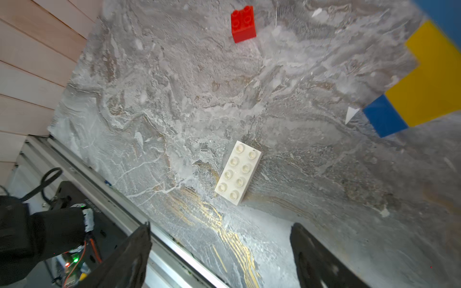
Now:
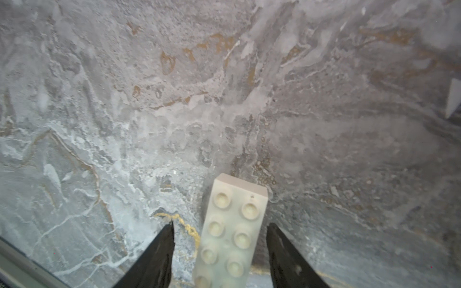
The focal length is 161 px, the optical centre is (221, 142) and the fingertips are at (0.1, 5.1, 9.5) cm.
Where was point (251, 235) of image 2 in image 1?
[250, 167]
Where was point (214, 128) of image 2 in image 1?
[235, 120]
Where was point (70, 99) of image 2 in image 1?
[159, 98]
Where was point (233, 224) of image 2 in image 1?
[242, 161]
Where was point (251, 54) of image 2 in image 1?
[258, 86]
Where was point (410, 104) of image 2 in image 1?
[330, 116]
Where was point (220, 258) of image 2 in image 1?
[233, 177]
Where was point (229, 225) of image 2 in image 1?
[240, 161]
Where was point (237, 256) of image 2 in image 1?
[241, 176]
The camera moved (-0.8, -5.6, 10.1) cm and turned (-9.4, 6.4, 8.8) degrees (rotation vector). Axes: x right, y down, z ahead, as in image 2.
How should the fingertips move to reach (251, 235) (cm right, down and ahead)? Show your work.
In image 1: (250, 167)
Lens distortion: small
Without the rotation = (250, 167) rotated by (9.4, -6.4, -8.8) degrees = (233, 137)
Disparity in y = 137 - 235 = -98 px
Pixels from centre = 137 - 142 = -5 px
Depth = (focal length * move down - pixels from centre * move ahead) / disparity = (161 * (-5.6) - (-5) * 10.1) / (-98) = (-901.6 - (-50.5)) / (-98) = -851.1 / (-98) = 8.7 cm
Right of the camera ~ 1.6 cm
Down from the camera ~ 4.7 cm
Offset = (right, down, depth) - fingertips = (1.6, 4.7, 8.7) - (0.1, 5.1, 9.5) = (1.5, -0.4, -0.8) cm
Between the fingers? yes
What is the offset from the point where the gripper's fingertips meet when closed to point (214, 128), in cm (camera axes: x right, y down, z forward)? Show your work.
In image 1: (235, 120)
Lens distortion: small
Without the rotation = (235, 120) rotated by (9.4, -6.4, -8.8) degrees = (211, 92)
Disparity in y = 92 - 128 = -36 px
Pixels from centre = 92 - 142 = -50 px
Depth = (focal length * move down - pixels from centre * move ahead) / disparity = (161 * (-5.6) - (-50) * 10.1) / (-36) = (-901.6 - (-505)) / (-36) = -396.6 / (-36) = 11.0 cm
Right of the camera = (x - centre x) * depth / focal length = (214 - 221) * 11.0 / 161 = -0.5 cm
Down from the camera = (y - centre y) * depth / focal length = (128 - 142) * 11.0 / 161 = -1.0 cm
Offset = (right, down, depth) - fingertips = (-0.5, -1.0, 11.0) - (0.1, 5.1, 9.5) = (-0.6, -6.1, 1.5) cm
Between the fingers? no
